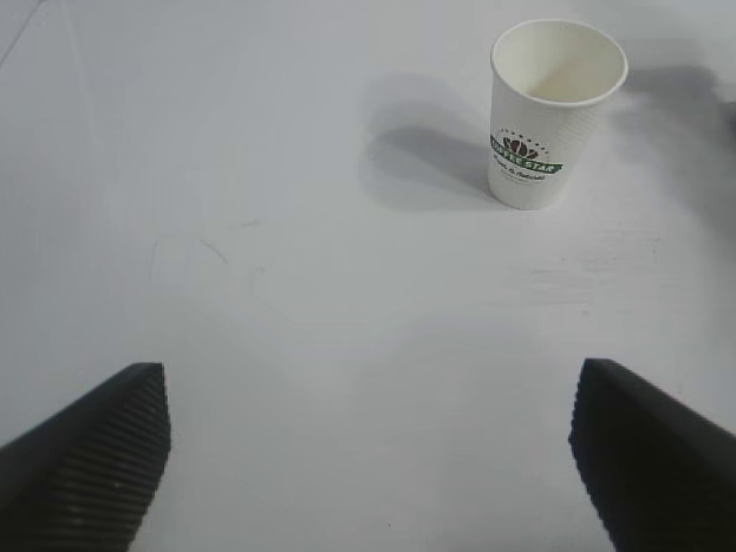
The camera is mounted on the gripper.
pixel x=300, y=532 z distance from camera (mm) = 356
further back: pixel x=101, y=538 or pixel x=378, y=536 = pixel x=378, y=536
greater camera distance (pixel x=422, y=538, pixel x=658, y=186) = pixel x=658, y=186
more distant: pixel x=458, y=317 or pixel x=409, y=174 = pixel x=409, y=174
